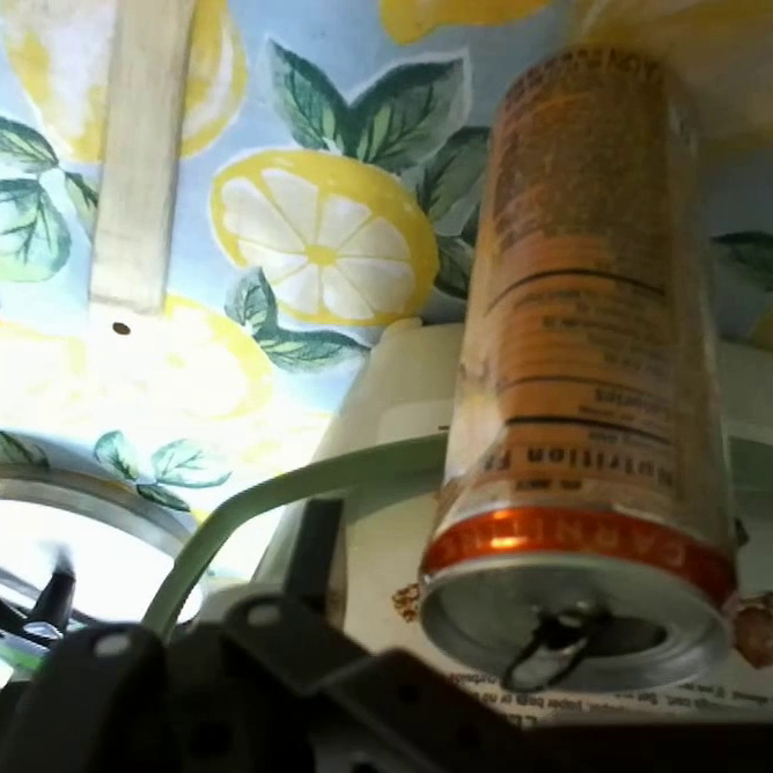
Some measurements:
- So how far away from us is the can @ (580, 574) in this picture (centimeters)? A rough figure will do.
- 14 centimeters
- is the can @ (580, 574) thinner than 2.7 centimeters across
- nope
